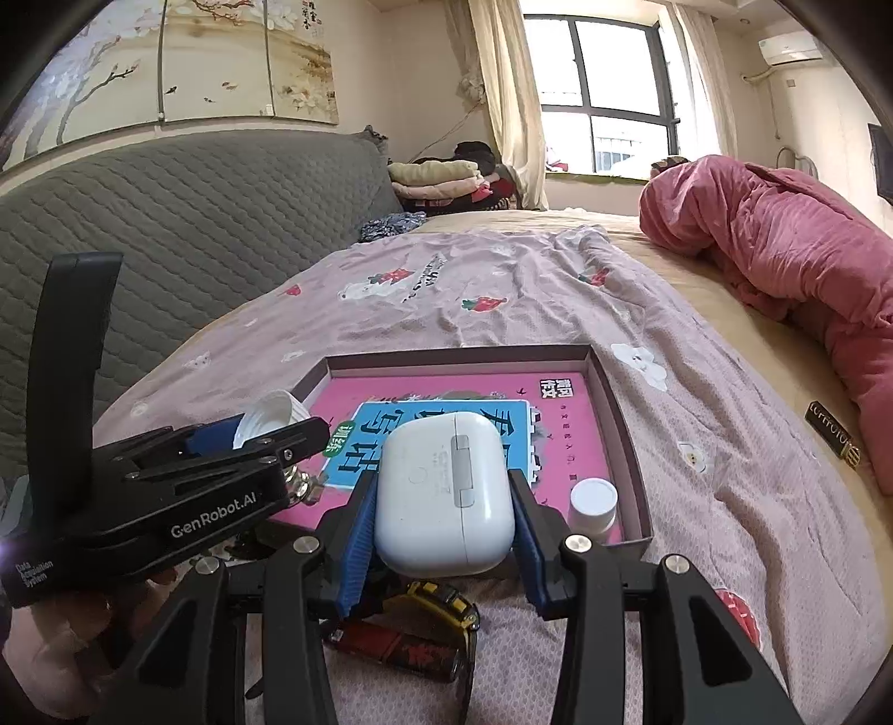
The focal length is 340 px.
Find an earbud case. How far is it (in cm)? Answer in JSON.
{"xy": [444, 494], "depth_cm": 9.7}
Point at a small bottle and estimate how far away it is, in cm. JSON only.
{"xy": [593, 505], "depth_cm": 15.4}
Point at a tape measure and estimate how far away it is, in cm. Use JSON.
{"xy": [447, 605], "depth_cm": 15.0}
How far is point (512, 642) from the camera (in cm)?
14.9
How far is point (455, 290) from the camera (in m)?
0.59
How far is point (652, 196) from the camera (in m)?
0.75
